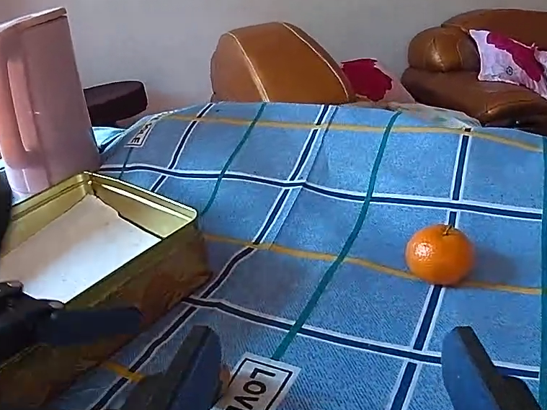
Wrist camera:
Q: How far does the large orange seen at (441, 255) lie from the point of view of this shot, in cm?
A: Roughly 30.0 cm
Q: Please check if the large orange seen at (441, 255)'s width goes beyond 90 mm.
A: No
